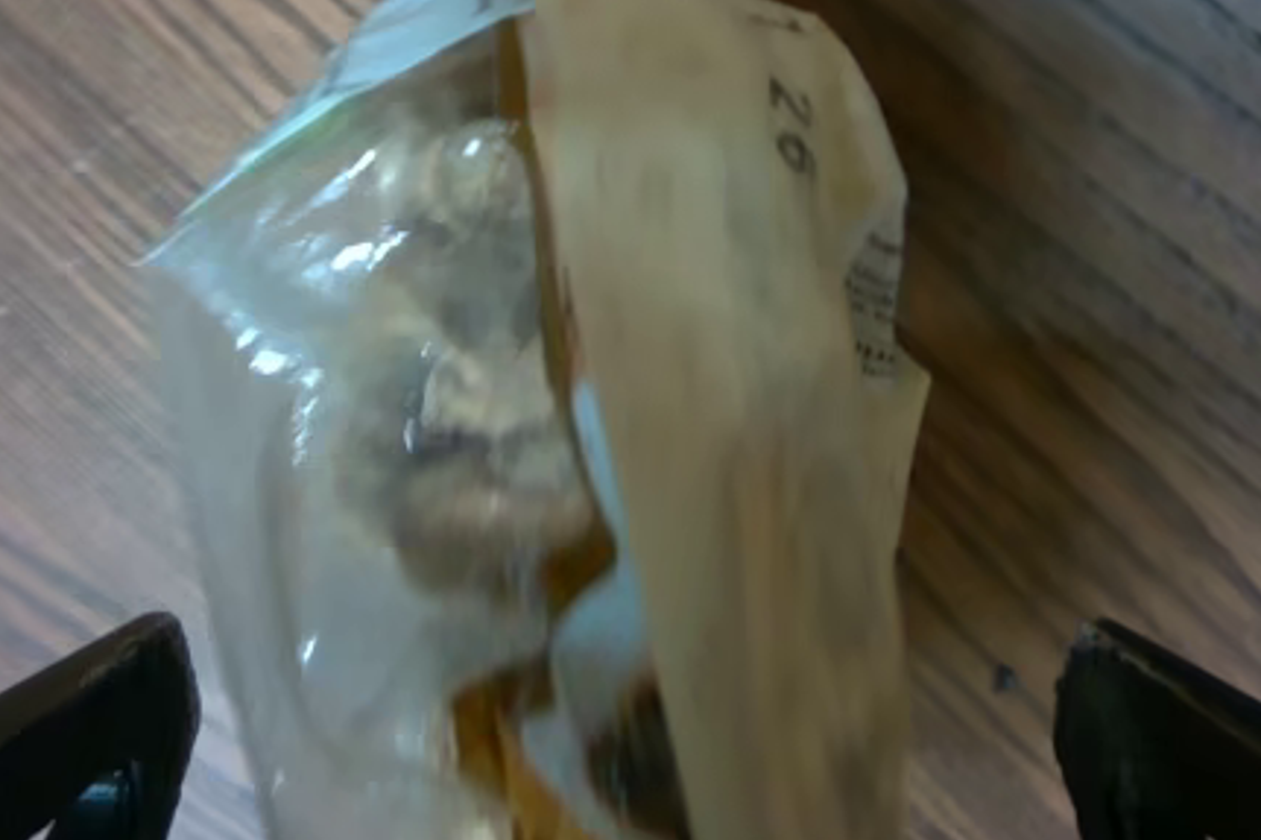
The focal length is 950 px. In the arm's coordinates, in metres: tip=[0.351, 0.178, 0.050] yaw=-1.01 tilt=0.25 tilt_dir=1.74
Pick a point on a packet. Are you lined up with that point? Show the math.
Packet: pixel (405, 381)
Spot straight below the gripper: (707, 426)
Gap right in the picture ≈ -0.029 m
Gap up in the picture ≈ 0.022 m
Picture right, in the arm's axes = (cos(yaw), sin(yaw)) = (cos(-1.01), sin(-1.01)) = (0.532, -0.847)
Picture up, in the arm's axes = (-sin(yaw), cos(yaw)) = (0.847, 0.532)
Move = gap right × picture right + gap up × picture up = -0.029 × (0.532, -0.847) + 0.022 × (0.847, 0.532) = (0.003, 0.036) m
Target = tip + move = (0.351, 0.178) + (0.003, 0.036) = (0.354, 0.214) m
Distance to move = √(0.003² + 0.036²) = 0.036 m
Lined up (within 0.02 m)? 0.036 ≥ 0.02, so no
